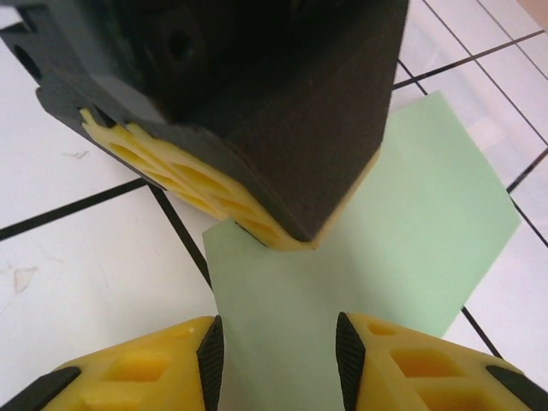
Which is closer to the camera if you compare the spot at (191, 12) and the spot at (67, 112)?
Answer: The spot at (191, 12)
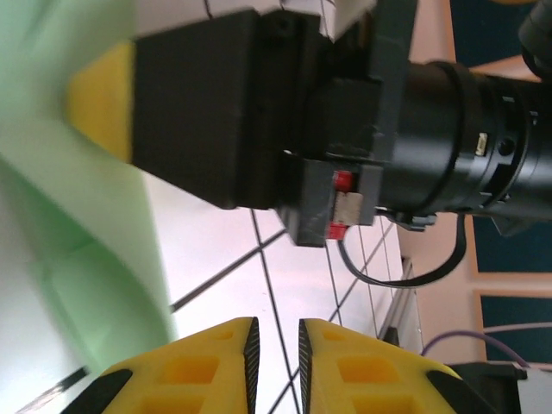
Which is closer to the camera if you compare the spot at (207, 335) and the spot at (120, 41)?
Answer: The spot at (207, 335)
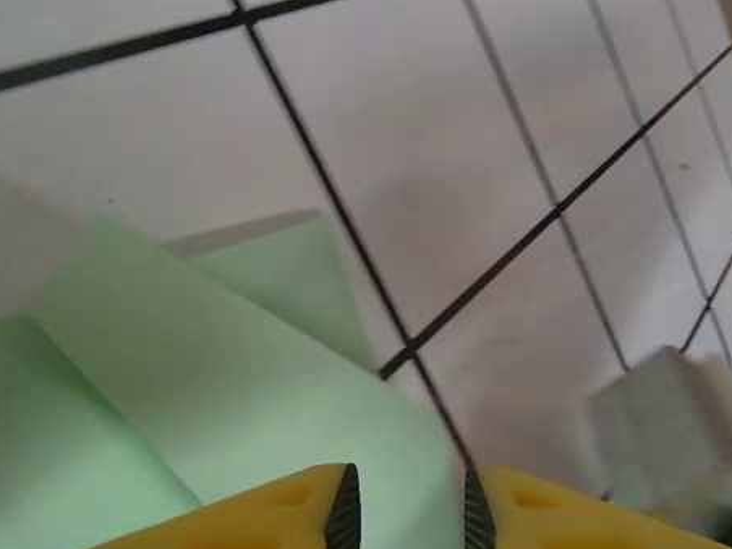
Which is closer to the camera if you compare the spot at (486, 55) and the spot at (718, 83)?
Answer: The spot at (486, 55)
